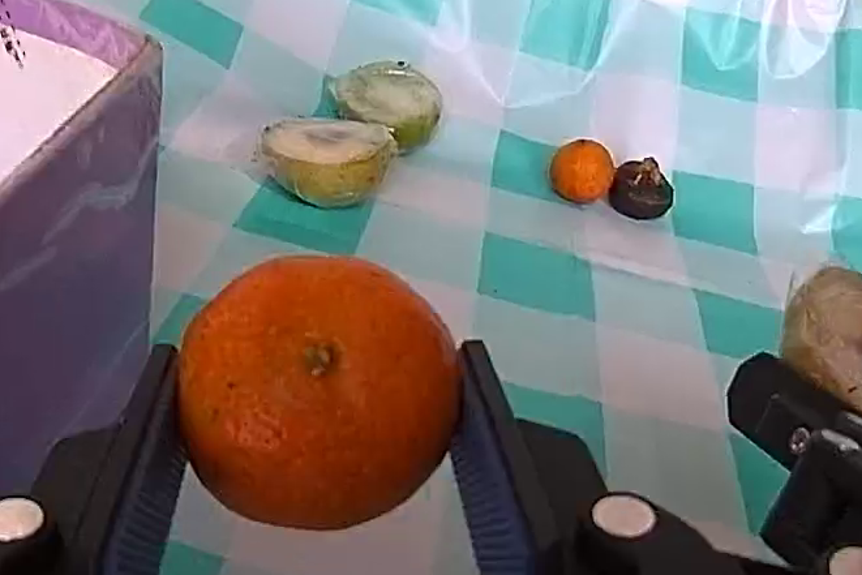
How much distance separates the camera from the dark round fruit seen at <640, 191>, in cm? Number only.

43.9

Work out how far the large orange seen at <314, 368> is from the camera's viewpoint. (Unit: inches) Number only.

3.9

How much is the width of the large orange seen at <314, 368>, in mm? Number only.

38

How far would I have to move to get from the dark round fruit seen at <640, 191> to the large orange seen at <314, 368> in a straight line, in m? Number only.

0.385

